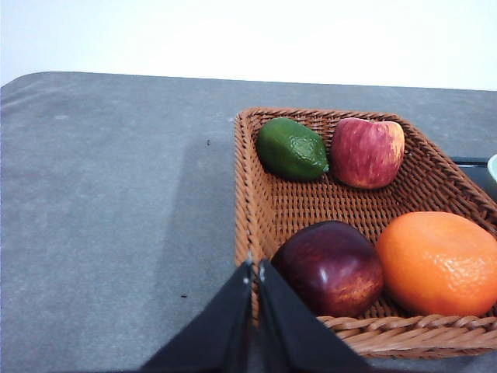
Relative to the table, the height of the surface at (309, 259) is 7 cm.
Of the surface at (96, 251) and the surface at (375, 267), the surface at (96, 251) is lower.
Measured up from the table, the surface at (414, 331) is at 7 cm.
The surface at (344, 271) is 7 cm above the table.
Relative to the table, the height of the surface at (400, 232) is 7 cm.
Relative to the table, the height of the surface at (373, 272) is 6 cm.
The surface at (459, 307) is 5 cm above the table.
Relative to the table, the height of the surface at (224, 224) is 0 cm.
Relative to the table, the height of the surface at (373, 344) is 6 cm.
